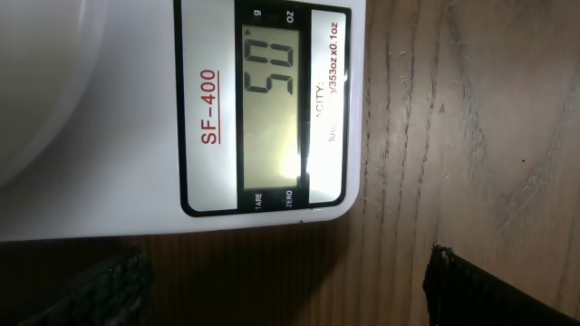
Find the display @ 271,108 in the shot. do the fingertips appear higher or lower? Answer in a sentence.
In the shot, the fingertips appear lower than the display @ 271,108.

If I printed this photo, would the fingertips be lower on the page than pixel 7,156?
Yes.

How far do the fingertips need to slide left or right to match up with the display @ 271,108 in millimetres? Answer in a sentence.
The horizontal offset in the image from the tool tip to the display @ 271,108 is 6 millimeters to the left.

